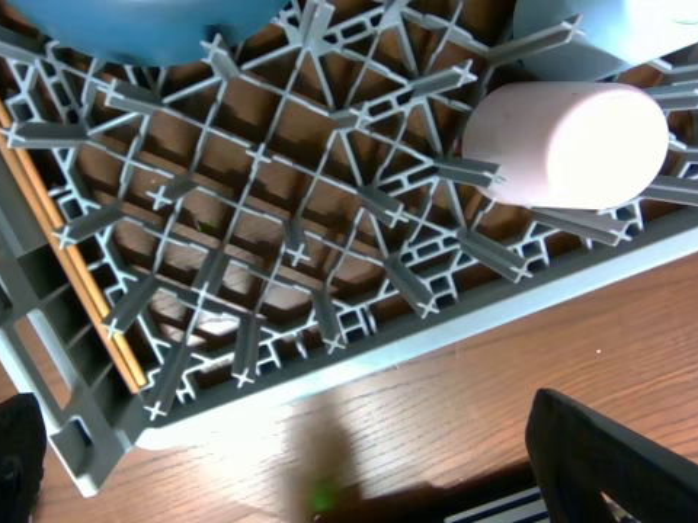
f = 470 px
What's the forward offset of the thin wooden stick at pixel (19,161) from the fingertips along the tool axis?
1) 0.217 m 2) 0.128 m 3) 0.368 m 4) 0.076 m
1) 0.217 m
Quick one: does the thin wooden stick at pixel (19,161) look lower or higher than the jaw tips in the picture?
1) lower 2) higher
2) higher
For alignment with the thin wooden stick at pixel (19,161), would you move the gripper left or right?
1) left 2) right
1) left
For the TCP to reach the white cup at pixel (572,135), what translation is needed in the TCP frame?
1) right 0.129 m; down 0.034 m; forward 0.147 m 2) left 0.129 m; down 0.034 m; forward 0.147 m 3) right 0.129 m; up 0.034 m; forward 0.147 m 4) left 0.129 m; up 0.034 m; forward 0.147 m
3) right 0.129 m; up 0.034 m; forward 0.147 m
